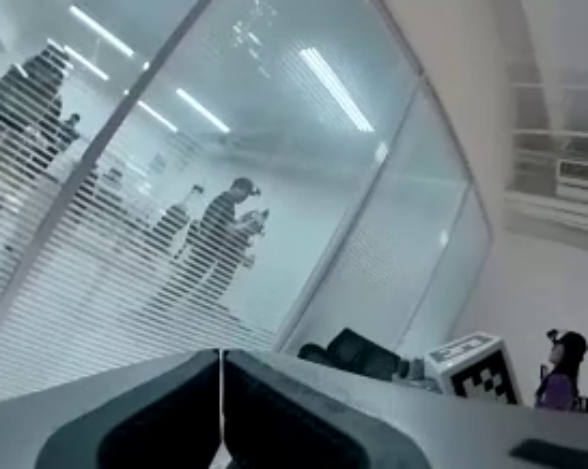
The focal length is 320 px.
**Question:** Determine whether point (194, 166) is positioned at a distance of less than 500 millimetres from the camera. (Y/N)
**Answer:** N

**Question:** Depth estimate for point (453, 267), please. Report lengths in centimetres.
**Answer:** roughly 240.4 centimetres

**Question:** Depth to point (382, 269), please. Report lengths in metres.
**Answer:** roughly 1.720 metres

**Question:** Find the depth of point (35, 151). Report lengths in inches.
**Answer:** roughly 23.5 inches

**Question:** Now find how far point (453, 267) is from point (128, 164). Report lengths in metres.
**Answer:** roughly 2.342 metres

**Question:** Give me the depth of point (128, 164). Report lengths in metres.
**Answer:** roughly 0.773 metres

